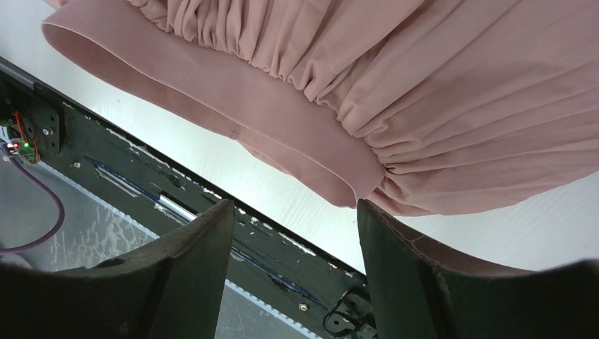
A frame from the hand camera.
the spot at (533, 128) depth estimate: 19.3 cm
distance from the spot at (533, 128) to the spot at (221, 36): 21.6 cm
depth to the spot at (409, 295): 8.0 cm
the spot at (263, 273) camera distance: 37.3 cm
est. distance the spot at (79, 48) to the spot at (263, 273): 28.8 cm
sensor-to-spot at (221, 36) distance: 21.3 cm
